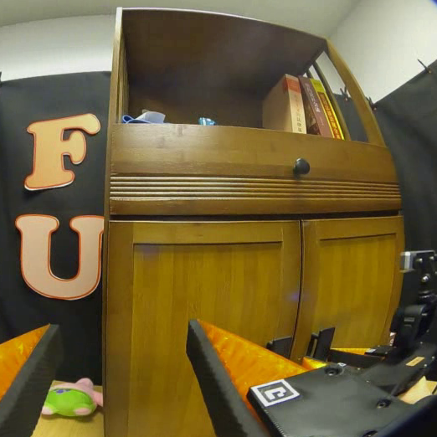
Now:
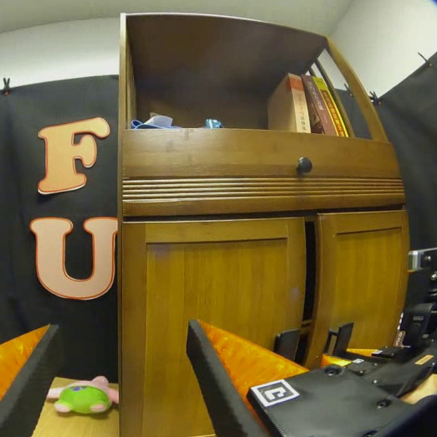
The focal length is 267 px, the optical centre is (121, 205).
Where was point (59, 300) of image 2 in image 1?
[43, 299]
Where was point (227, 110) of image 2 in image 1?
[221, 109]
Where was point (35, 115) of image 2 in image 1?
[25, 110]
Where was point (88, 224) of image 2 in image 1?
[74, 223]
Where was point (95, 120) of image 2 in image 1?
[86, 117]
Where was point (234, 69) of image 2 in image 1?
[230, 68]
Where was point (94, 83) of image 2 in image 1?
[86, 79]
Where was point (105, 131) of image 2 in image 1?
[95, 127]
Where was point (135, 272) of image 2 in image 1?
[121, 273]
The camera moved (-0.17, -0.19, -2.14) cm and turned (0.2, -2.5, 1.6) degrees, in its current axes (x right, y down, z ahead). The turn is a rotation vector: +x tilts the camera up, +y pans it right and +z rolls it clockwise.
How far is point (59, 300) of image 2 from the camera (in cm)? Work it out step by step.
In image 1: (43, 299)
Lens distortion: too large to triangulate
Depth by eye ~ 84.8 cm
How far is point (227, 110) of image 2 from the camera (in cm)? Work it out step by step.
In image 1: (221, 109)
Lens distortion: too large to triangulate
Depth by eye ~ 77.8 cm
